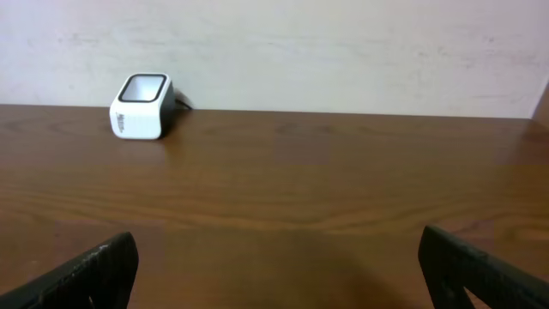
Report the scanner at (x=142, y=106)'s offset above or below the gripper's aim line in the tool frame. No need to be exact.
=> Down by 2 in
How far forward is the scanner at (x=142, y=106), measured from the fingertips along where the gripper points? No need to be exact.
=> Around 15 in
